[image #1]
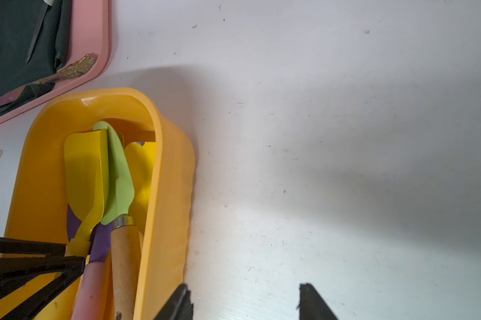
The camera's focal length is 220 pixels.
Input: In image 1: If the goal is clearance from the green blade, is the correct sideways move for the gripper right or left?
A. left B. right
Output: B
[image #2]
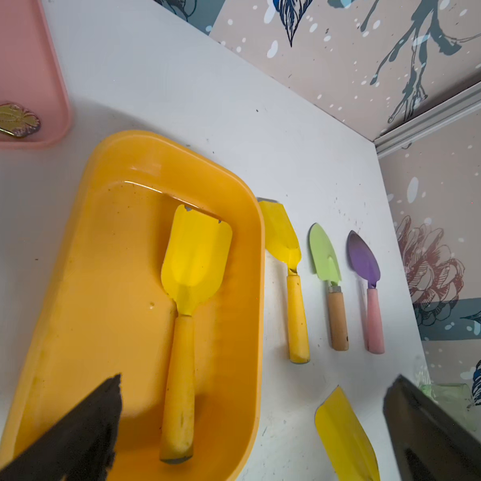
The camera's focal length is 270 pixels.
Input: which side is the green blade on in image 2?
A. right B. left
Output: A
